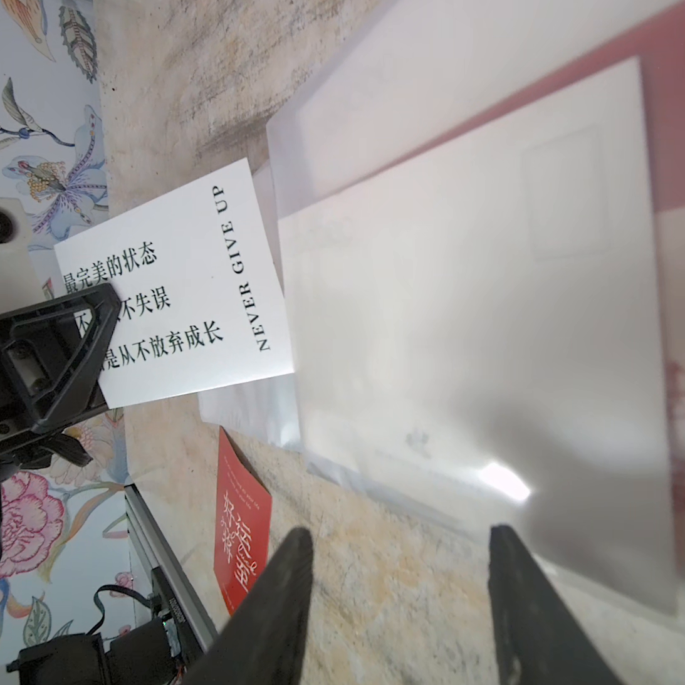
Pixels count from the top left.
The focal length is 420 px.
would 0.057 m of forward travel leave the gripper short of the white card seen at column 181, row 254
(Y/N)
Y
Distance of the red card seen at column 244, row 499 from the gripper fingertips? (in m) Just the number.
0.254
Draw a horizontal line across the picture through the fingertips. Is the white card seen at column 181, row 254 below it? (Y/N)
N
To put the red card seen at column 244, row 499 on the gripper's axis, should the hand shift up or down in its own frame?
down
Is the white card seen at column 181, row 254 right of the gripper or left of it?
left
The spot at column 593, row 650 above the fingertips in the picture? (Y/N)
N
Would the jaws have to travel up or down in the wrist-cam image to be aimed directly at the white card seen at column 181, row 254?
up
